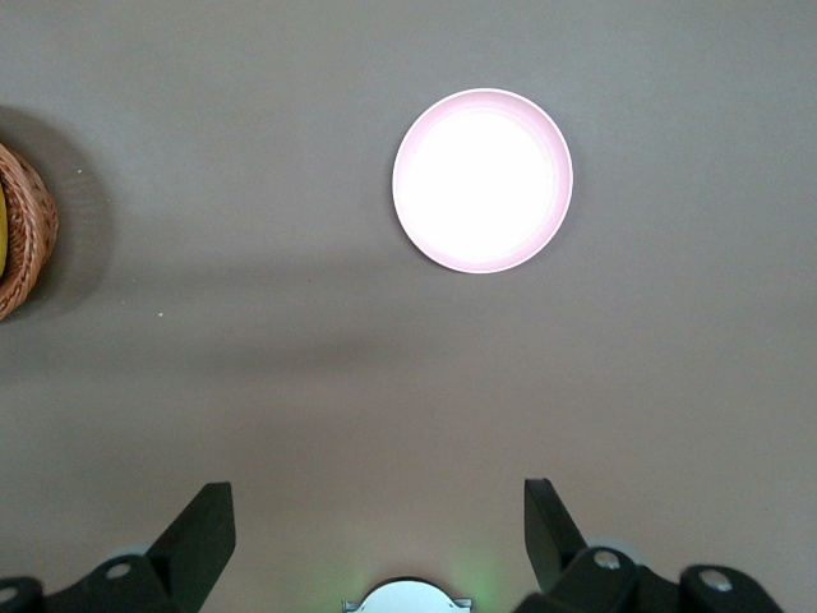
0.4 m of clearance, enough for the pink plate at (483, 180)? Yes
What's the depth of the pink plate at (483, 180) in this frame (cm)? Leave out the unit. 54.9
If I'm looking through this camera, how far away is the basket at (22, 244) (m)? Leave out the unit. 0.559
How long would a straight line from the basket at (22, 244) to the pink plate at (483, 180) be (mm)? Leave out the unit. 529
